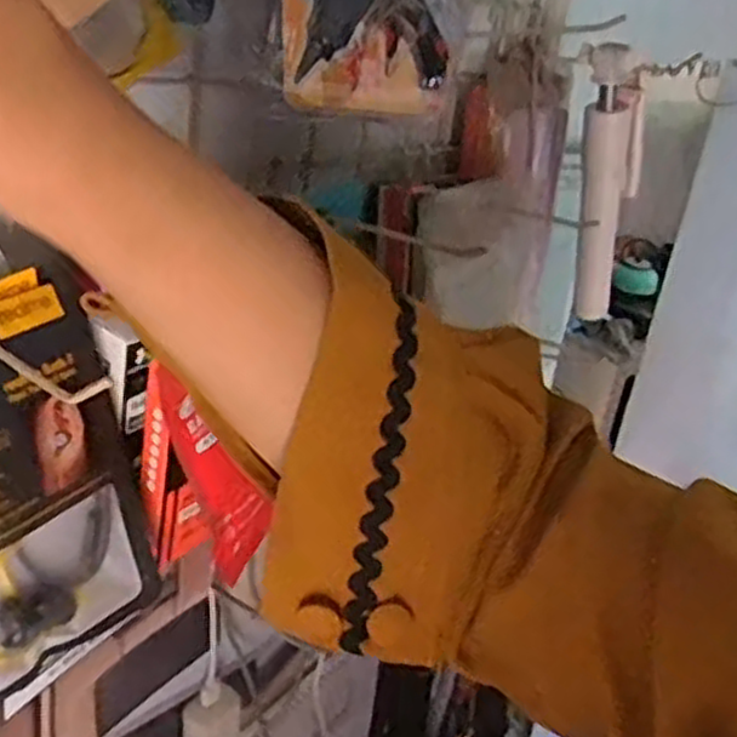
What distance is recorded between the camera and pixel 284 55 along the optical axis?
14.82 inches

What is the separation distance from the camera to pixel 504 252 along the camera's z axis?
0.598 m

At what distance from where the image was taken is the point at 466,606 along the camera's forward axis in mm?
307

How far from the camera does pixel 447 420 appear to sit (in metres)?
0.298

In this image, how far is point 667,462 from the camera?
1.703m

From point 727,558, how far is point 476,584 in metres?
0.081

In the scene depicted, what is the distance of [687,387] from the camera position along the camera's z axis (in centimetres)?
162.9

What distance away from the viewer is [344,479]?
0.936 ft

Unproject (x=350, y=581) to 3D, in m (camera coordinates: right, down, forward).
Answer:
(-0.006, 0.071, 0.297)

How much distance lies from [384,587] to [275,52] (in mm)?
227

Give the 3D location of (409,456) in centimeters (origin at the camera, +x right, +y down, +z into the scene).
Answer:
(1.3, 2.9, 29.1)

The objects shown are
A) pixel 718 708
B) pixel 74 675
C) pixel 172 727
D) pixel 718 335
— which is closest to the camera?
pixel 718 708

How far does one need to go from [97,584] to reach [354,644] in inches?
5.14

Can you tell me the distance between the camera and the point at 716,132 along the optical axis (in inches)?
57.41

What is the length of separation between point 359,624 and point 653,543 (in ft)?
0.327

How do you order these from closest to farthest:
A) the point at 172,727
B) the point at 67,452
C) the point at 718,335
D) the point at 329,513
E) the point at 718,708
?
the point at 718,708 → the point at 329,513 → the point at 67,452 → the point at 172,727 → the point at 718,335

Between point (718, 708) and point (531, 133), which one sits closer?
point (718, 708)

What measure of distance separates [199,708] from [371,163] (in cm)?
38.3

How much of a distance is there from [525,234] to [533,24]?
18.8 centimetres

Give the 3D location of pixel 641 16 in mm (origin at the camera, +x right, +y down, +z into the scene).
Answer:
(431, -559, 1426)

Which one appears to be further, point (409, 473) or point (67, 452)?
point (67, 452)

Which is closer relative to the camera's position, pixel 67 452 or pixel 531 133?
pixel 67 452

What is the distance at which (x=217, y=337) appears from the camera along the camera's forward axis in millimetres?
258
